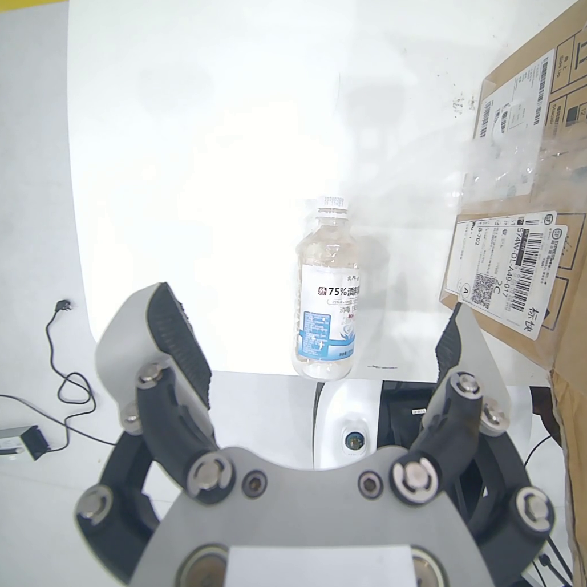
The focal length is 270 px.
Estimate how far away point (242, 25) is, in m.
0.248
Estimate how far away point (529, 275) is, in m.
0.176
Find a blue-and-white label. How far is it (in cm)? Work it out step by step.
Location: (328, 295)
Endpoints: (325, 360), (331, 268)
Apparent span = √((331 − 325)² + (360 − 268)²) = 92 px
Real span ≈ 8.7 cm
Depth = focal length × real span / apparent span = 270 × 8.7 / 92 = 25.5 cm
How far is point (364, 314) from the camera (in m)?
0.320
